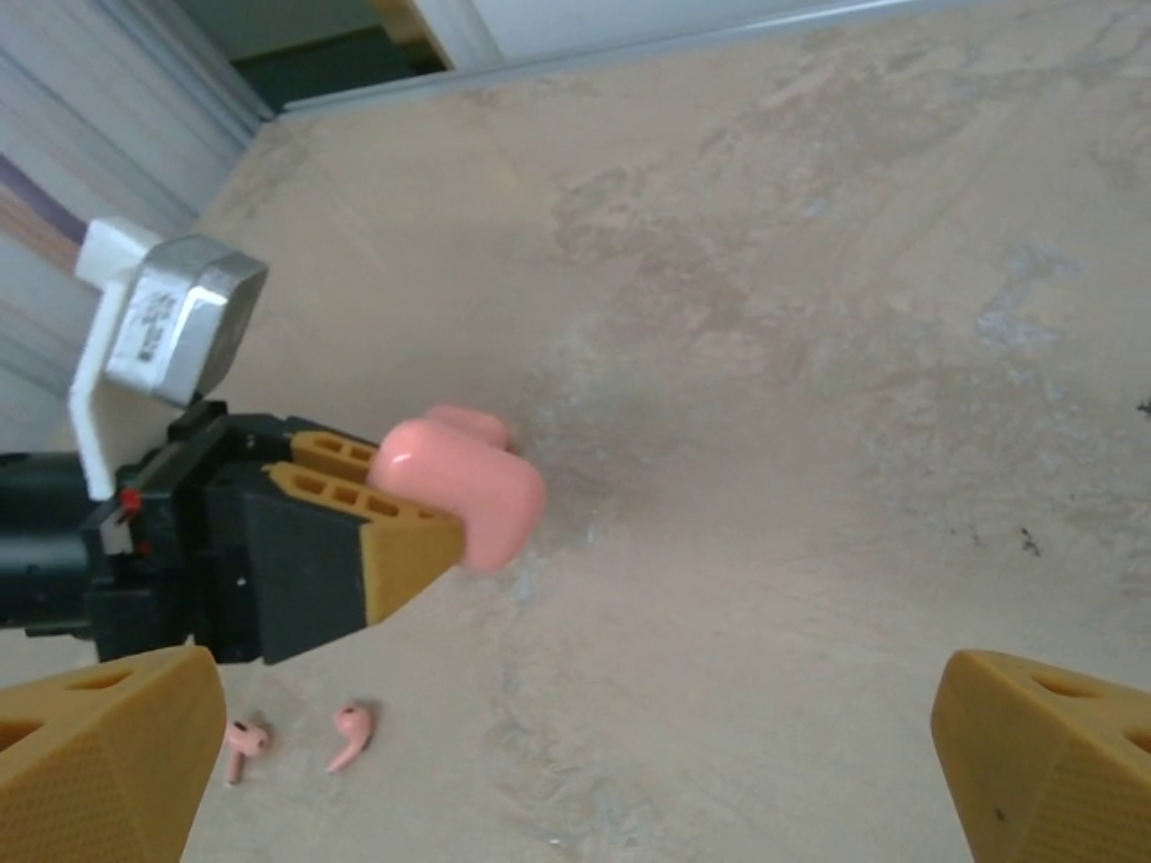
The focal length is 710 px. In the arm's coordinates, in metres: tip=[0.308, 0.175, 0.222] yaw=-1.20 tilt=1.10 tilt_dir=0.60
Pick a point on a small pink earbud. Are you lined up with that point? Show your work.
Small pink earbud: at (353, 720)
Spot straight below the gripper: (813, 817)
Offset right in the image ≈ -0.207 m
Offset up in the image ≈ 0.046 m
Image right, in the arm's axes = (cos(yaw), sin(yaw)) = (cos(-1.20), sin(-1.20)) = (0.362, -0.932)
Image up, in the arm's axes = (-sin(yaw), cos(yaw)) = (0.932, 0.362)
Move = offset right · image right + offset up · image up = -0.207 · (0.362, -0.932) + 0.046 · (0.932, 0.362) = (-0.032, 0.210) m
Target = tip + move = (0.308, 0.175) + (-0.032, 0.210) = (0.276, 0.385) m
Length of the move = √((-0.032)² + 0.210²) = 0.212 m
Lined up (within 0.02 m)? 0.212 ≥ 0.02, so no
